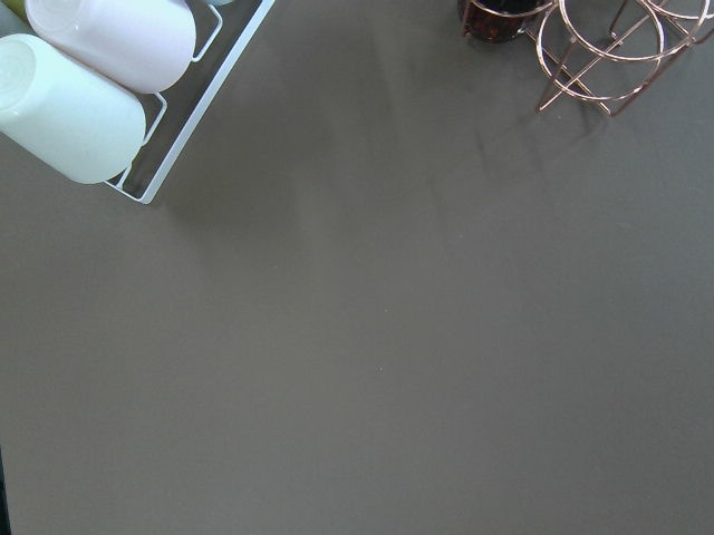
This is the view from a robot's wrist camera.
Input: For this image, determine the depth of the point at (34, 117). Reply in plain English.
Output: That's 301mm.
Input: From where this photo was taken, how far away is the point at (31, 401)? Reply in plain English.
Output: Looks like 451mm.
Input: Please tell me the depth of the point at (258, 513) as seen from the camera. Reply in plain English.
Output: Its depth is about 424mm.
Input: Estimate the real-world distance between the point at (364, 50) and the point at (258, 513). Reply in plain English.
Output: About 397mm, straight-line.
